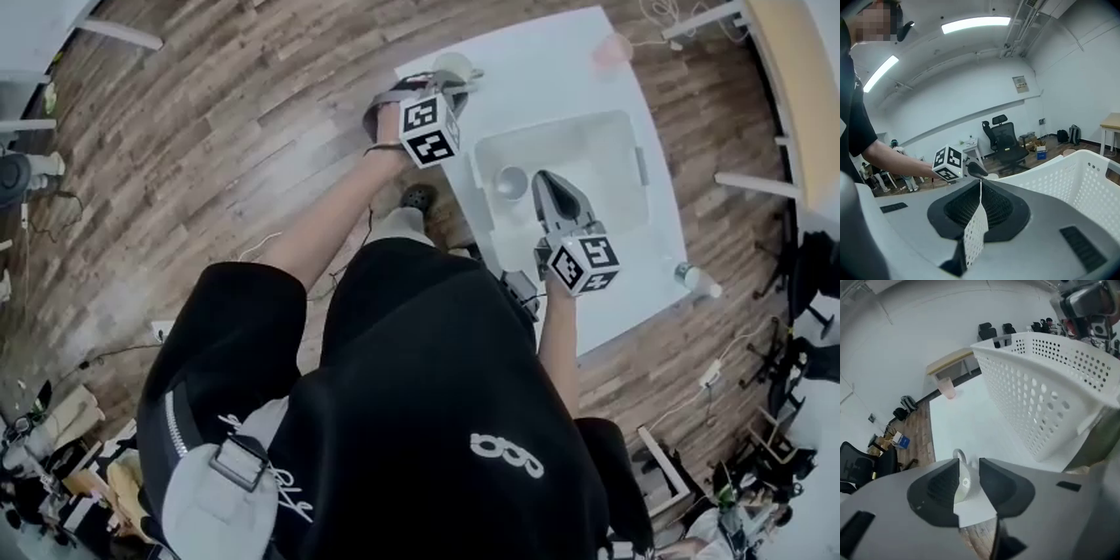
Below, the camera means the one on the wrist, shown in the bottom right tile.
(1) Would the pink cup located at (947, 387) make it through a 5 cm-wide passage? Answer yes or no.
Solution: no
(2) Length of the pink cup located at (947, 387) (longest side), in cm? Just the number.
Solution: 11.1
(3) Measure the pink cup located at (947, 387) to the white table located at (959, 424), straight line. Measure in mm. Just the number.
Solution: 195
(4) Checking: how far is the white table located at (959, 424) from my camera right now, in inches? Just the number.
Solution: 13.6
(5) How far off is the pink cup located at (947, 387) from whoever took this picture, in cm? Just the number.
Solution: 41.9
